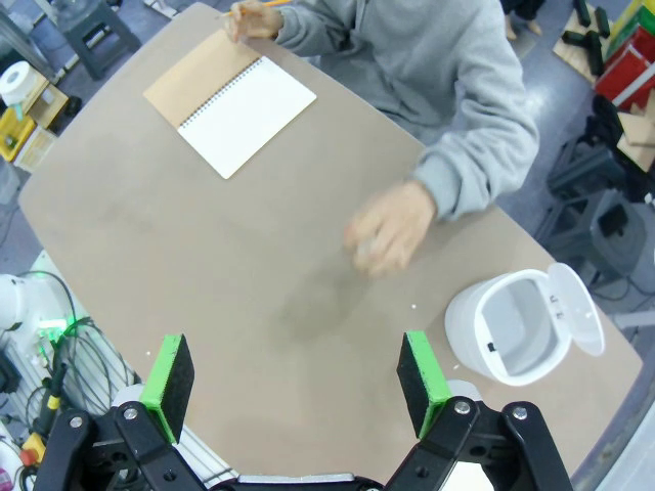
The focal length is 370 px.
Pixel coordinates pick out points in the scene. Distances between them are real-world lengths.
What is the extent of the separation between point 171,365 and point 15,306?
0.707 meters

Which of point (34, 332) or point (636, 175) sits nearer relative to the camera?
point (34, 332)

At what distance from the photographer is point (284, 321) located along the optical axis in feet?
1.788

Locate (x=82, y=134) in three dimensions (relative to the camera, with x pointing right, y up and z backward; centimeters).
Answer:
(-50.4, 24.6, -61.7)

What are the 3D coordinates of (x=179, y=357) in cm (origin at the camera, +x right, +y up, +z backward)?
(-5.4, -3.7, -12.4)

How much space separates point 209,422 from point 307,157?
0.454 meters

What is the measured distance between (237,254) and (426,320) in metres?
0.304

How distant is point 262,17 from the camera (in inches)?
22.51

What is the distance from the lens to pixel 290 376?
0.532 m

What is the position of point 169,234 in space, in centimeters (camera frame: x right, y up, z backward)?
(-26.2, 3.2, -57.4)

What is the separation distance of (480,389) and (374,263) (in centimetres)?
27.5

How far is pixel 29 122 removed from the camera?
1.380 m

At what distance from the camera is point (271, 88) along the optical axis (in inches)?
23.86

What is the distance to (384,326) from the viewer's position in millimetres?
538

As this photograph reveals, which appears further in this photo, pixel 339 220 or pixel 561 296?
pixel 339 220

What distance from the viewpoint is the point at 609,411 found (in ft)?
1.612

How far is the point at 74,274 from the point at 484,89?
2.526 feet

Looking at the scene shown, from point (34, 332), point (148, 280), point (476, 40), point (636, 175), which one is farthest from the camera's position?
point (636, 175)

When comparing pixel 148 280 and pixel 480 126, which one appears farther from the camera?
pixel 148 280

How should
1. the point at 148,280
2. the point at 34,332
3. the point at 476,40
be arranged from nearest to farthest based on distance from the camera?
1. the point at 476,40
2. the point at 148,280
3. the point at 34,332

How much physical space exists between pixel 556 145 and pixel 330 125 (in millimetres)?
1482

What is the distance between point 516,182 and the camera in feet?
1.670

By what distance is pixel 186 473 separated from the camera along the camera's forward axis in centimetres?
7.2
